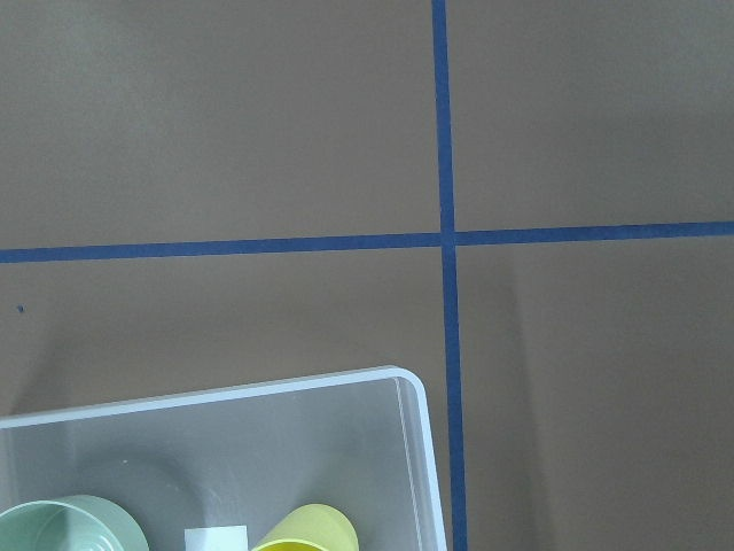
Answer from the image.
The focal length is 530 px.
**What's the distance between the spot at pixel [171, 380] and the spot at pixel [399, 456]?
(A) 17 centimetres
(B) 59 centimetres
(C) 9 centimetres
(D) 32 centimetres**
A

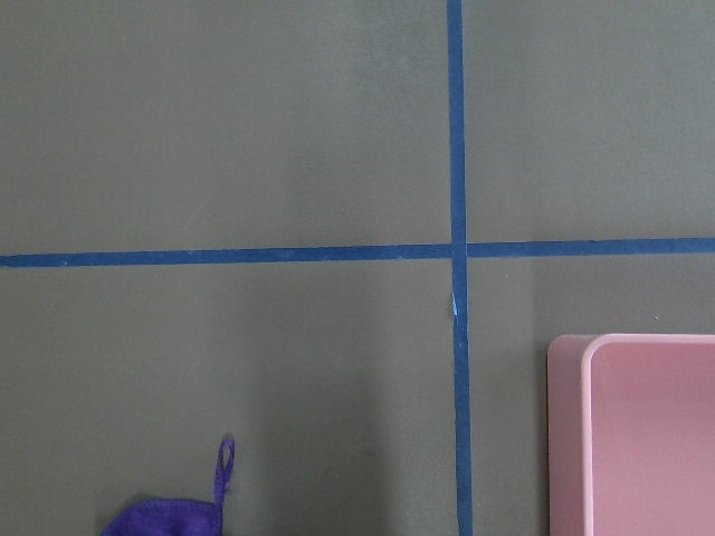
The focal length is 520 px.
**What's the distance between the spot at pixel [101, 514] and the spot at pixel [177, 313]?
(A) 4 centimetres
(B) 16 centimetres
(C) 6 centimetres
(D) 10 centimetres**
B

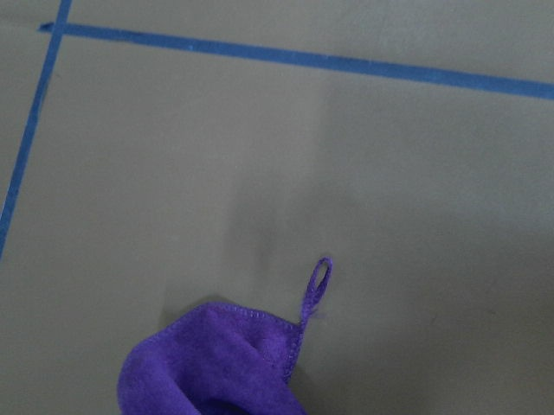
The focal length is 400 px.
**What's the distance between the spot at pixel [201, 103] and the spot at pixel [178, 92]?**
2 centimetres

